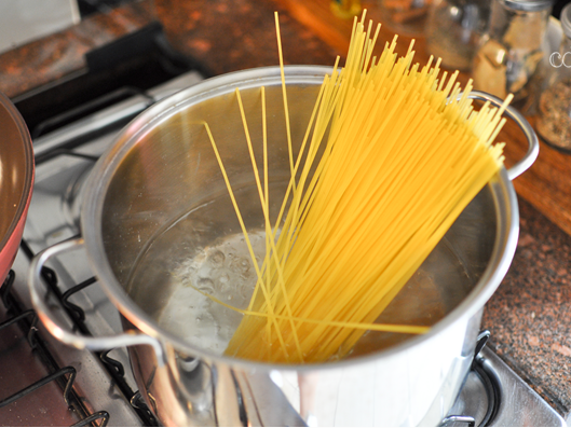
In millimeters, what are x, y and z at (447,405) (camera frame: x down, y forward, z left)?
(165, 552, -139)

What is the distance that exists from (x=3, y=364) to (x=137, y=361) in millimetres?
229

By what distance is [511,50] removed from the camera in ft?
2.69

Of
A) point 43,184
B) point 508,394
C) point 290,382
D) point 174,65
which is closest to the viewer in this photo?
point 290,382

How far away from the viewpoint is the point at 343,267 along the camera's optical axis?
1.78 feet

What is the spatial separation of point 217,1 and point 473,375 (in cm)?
76

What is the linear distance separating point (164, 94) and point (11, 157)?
0.28 metres

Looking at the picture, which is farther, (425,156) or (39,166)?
(39,166)

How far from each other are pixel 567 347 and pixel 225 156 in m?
0.41

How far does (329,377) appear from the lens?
0.42 m

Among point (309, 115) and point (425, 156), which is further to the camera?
point (309, 115)

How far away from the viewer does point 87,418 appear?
585mm

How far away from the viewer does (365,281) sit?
533 millimetres

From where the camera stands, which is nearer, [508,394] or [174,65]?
[508,394]

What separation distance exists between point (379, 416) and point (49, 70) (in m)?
0.75

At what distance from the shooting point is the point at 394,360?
0.42 metres

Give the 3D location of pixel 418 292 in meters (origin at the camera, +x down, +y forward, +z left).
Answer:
(0.08, 0.62, -0.13)

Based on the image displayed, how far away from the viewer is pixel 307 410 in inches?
18.0

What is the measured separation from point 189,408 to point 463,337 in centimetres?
22

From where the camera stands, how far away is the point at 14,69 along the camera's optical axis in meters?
0.97

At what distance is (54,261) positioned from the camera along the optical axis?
29.6 inches

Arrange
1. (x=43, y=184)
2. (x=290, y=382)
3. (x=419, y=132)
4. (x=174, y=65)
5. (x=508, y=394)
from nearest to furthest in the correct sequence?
1. (x=290, y=382)
2. (x=419, y=132)
3. (x=508, y=394)
4. (x=43, y=184)
5. (x=174, y=65)

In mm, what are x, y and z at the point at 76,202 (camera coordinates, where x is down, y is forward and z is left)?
(-15, 813, 263)
